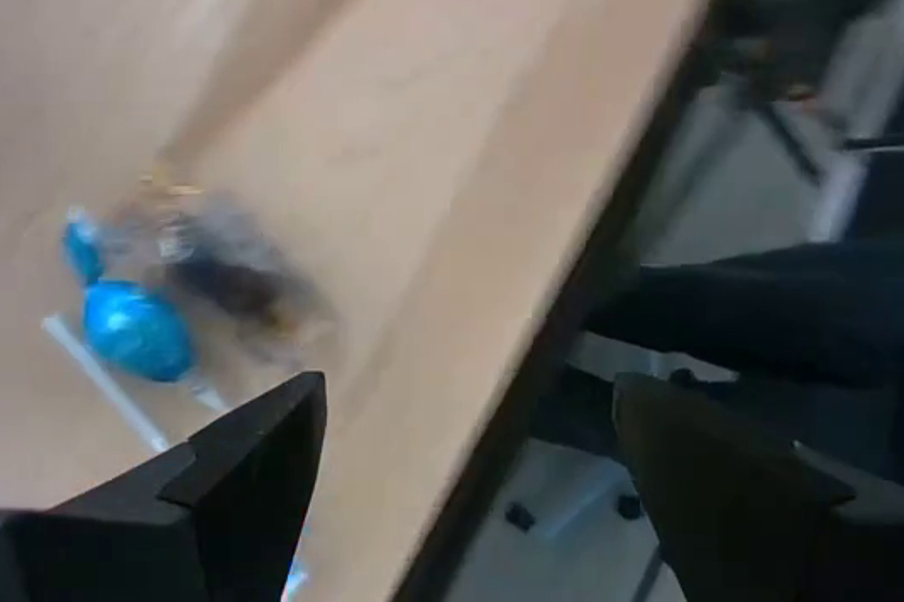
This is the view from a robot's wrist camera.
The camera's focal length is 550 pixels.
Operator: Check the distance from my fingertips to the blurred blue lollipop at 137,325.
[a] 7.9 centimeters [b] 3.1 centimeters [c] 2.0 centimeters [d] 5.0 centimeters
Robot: a
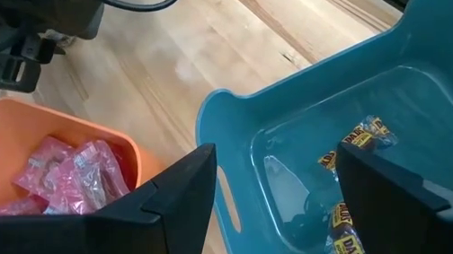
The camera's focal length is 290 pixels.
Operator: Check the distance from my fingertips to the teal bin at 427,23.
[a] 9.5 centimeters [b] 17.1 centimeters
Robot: b
